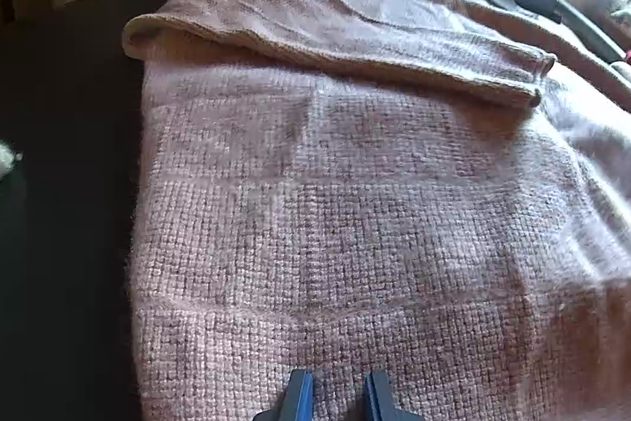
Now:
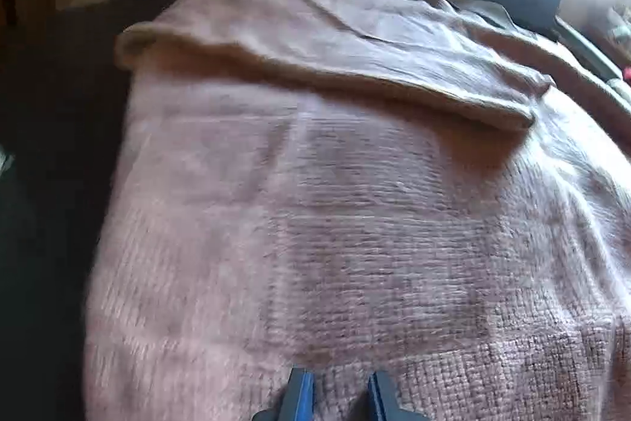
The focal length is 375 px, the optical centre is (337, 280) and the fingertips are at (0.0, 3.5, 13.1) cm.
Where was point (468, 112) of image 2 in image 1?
[476, 92]
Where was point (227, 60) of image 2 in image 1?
[238, 46]
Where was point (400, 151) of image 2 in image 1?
[416, 124]
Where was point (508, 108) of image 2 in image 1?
[514, 88]
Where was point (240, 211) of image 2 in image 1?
[270, 186]
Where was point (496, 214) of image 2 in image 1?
[515, 178]
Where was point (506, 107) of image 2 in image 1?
[512, 87]
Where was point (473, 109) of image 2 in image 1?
[480, 90]
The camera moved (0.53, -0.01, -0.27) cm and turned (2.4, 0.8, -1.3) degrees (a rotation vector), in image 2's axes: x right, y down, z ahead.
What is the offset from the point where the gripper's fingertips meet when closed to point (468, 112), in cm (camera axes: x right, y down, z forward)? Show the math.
Match in image 1: (476, 92)
Lens distortion: too large to triangulate
Depth by eye ≈ 22.8 cm
Right of the camera ≈ 9.1 cm
Down from the camera ≈ -11.6 cm
Offset = (right, down, depth) − fingertips = (9.1, -11.6, 22.8) − (0.0, 3.5, 13.1) = (9.1, -15.1, 9.7) cm
Between the fingers? no
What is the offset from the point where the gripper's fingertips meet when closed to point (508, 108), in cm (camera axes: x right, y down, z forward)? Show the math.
Match in image 1: (514, 88)
Lens distortion: too large to triangulate
Depth by eye ≈ 22.3 cm
Right of the camera ≈ 12.0 cm
Down from the camera ≈ -12.1 cm
Offset = (right, down, depth) − fingertips = (12.0, -12.1, 22.3) − (0.0, 3.5, 13.1) = (12.0, -15.6, 9.2) cm
Between the fingers? no
